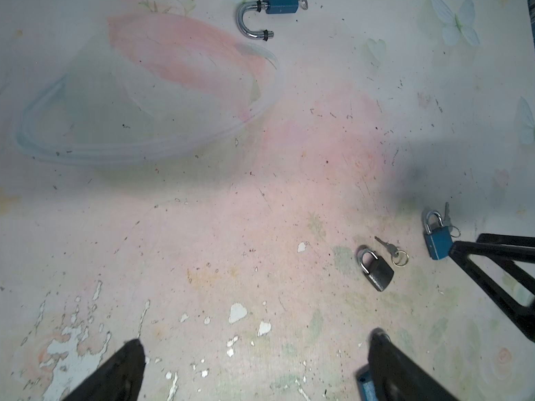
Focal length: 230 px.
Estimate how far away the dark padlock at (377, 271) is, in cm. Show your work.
True size ≈ 5.4 cm
Endpoints: (359, 250), (388, 284)
Size in pixels = √((388 − 359)² + (284 − 250)²) = 45 px
Distance = focal length × true size ÷ size in pixels = 230 × 5.4 ÷ 45 = 27.6 cm
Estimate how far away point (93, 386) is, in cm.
6.9
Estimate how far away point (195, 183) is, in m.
0.245
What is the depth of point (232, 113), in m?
0.262
